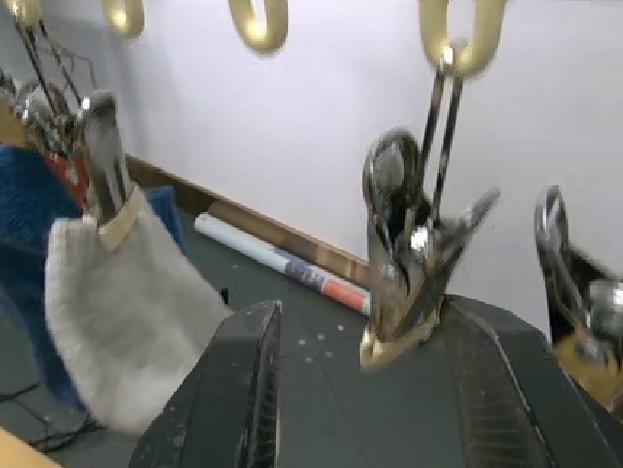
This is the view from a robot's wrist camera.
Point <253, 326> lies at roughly 0.087 m from the camera.
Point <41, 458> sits 0.313 m from the camera.
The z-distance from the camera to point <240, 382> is 0.073 m.
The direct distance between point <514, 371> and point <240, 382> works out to 0.036 m.
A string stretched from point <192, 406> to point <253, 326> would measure 0.019 m.
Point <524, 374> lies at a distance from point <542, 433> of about 0.009 m.
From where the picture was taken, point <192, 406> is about 0.071 m away.
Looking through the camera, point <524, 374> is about 0.072 m away.
